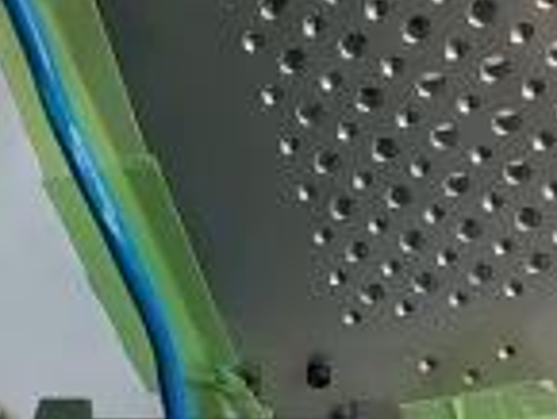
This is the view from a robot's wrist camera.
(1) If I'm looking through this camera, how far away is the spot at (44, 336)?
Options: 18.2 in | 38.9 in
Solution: 18.2 in
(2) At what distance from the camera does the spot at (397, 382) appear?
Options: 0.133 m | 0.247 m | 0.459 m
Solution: 0.459 m
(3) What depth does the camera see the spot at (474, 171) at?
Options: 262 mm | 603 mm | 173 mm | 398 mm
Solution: 398 mm
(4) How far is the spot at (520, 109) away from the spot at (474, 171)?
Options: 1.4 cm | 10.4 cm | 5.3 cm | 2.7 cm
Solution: 2.7 cm
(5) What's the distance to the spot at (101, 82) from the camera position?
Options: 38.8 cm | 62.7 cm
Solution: 38.8 cm
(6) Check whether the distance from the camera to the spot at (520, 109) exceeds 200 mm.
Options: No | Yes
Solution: Yes
